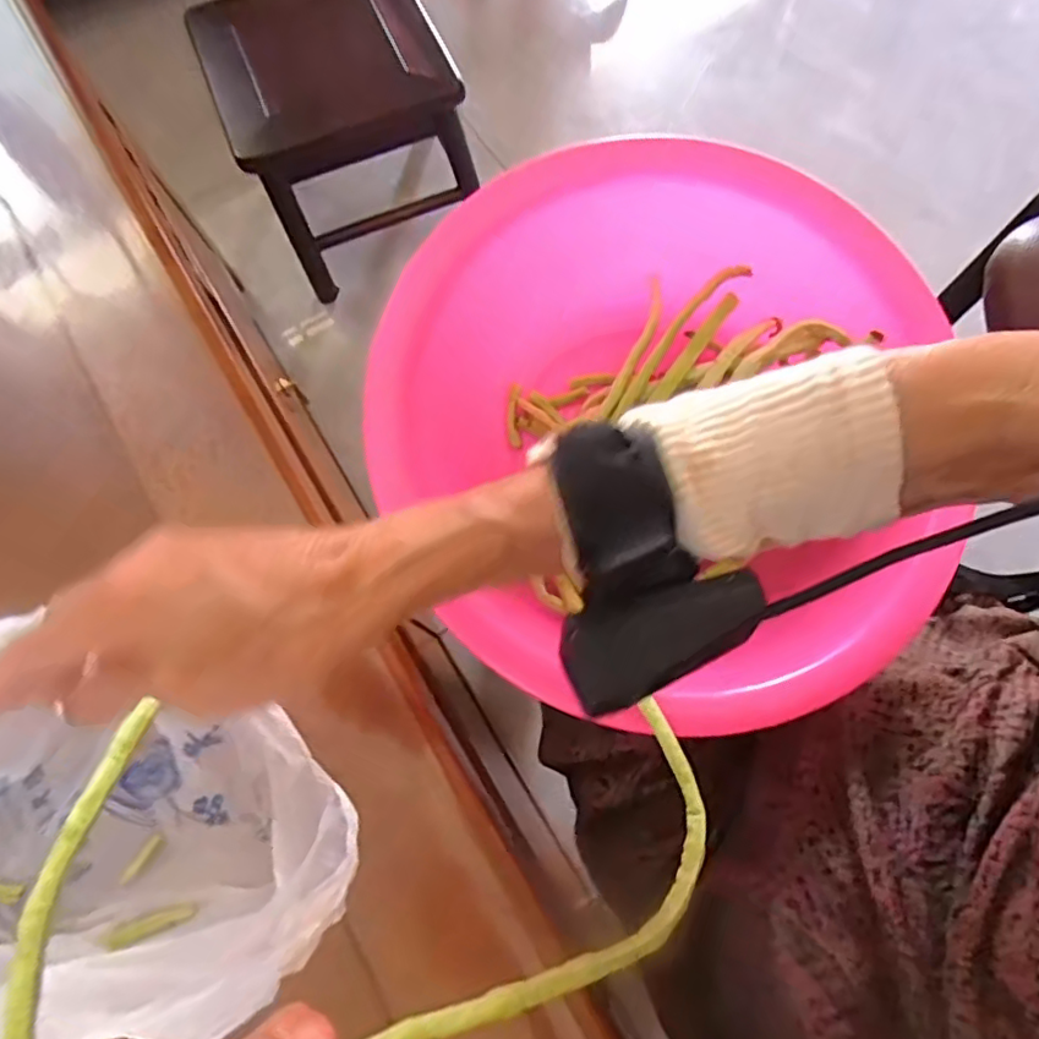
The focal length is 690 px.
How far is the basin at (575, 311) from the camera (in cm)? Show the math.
Opposite edges: (378, 510), (966, 510)
Physical size ≈ 33.2 cm
Size in pixels = 966 − 378 = 588 px
Distance from the camera = focal length × physical size / size in pixels = 690 × 33.2 / 588 = 39.0 cm
